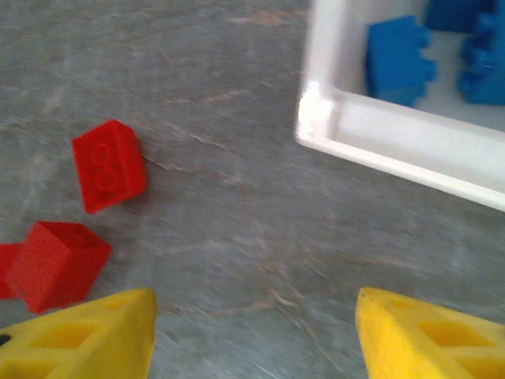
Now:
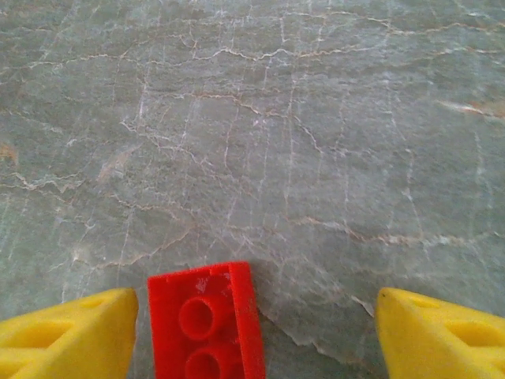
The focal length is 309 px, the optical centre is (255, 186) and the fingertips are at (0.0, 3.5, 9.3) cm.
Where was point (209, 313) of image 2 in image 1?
[105, 150]
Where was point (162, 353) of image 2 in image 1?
[83, 177]
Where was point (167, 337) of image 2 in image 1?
[85, 168]
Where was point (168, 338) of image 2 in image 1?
[85, 168]
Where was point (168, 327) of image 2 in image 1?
[85, 162]
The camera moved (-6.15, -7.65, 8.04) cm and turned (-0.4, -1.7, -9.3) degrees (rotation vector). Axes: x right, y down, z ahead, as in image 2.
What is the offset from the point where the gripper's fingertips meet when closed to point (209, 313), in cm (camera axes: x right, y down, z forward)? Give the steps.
In image 1: (105, 150)
Lens distortion: small
Without the rotation = (105, 150) rotated by (0.4, 1.7, 9.3) degrees = (124, 126)
Parallax in y = 126 − 313 = -187 px
Pixels from centre = 126 − 186 = -60 px
Depth = (focal length × move down − pixels from centre × move ahead) ÷ parallax = (309 × (-7.65) − (-60) × 8.04) ÷ (-187) = (-2363.85 − (-482.4)) ÷ (-187) = -1881.45 ÷ (-187) = 10.1 cm
Right of the camera = (x − centre x) × depth ÷ focal length = (209 − 255) × 10.1 ÷ 309 = -1.5 cm
Down from the camera = (y − centre y) × depth ÷ focal length = (313 − 186) × 10.1 ÷ 309 = 4.2 cm
From the fingertips = (right, down, depth) − fingertips = (-1.5, 4.2, 10.1) − (0.0, 3.5, 9.3) = (-1.5, 0.7, 0.8) cm
Between the fingers? yes
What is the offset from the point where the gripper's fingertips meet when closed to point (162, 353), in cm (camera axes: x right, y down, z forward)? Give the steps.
In image 1: (83, 177)
Lens distortion: small
Without the rotation = (83, 177) rotated by (0.4, 1.7, 9.3) degrees = (98, 148)
Parallax in y = 148 − 353 = -205 px
Pixels from centre = 148 − 186 = -38 px
Depth = (focal length × move down − pixels from centre × move ahead) ÷ parallax = (309 × (-7.65) − (-38) × 8.04) ÷ (-205) = (-2363.85 − (-305.52)) ÷ (-205) = -2058.33 ÷ (-205) = 10.0 cm
Right of the camera = (x − centre x) × depth ÷ focal length = (162 − 255) × 10.0 ÷ 309 = -3.0 cm
Down from the camera = (y − centre y) × depth ÷ focal length = (353 − 186) × 10.0 ÷ 309 = 5.4 cm
From the fingertips = (right, down, depth) − fingertips = (-3.0, 5.4, 10.0) − (0.0, 3.5, 9.3) = (-3.0, 1.9, 0.7) cm
Between the fingers? no
